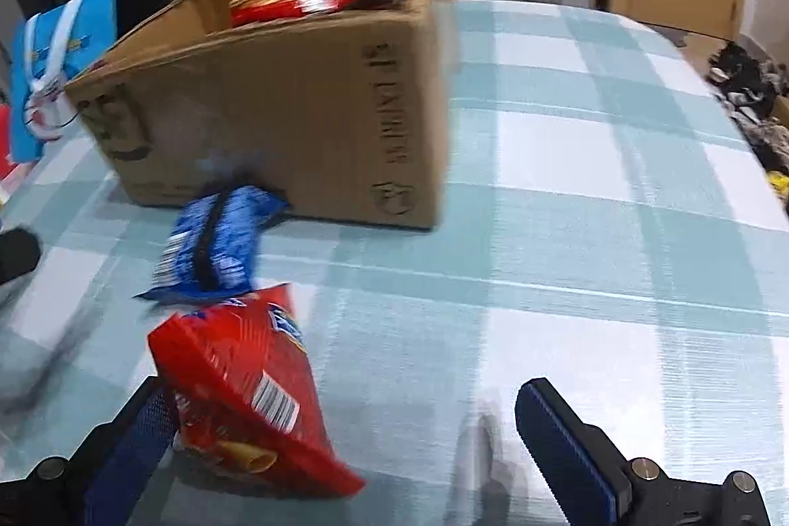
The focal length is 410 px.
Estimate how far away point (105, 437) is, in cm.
7.4
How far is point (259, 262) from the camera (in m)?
0.222
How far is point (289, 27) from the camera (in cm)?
13.7
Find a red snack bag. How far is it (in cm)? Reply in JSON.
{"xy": [256, 401], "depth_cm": 10.5}
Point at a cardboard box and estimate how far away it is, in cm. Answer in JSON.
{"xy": [330, 109], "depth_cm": 16.2}
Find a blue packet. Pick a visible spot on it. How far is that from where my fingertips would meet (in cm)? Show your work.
Where the fingertips would meet: at (351, 382), depth ≈ 12.9 cm
Blue packet: at (208, 257), depth ≈ 18.6 cm
Ahead = object depth - fingertip depth = 18.6 - 12.9 = 5.7 cm
Right of the fingertips ≈ -6.7 cm
Down from the fingertips ≈ -4.2 cm
Distance = √(ahead² + right² + down²) = √(5.7² + (-6.7)² + (-4.2)²) = 9.7 cm
